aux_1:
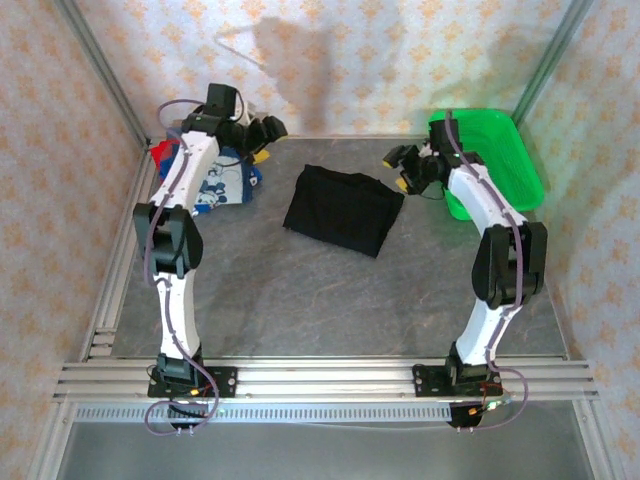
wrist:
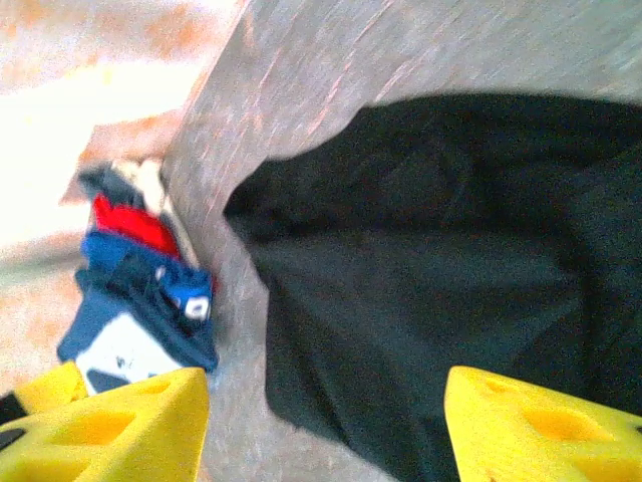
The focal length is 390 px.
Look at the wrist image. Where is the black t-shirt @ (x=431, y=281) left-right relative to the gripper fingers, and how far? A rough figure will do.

About 56 mm right, I think.

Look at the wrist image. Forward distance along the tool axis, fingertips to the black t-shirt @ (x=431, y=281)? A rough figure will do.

It's 108 mm.

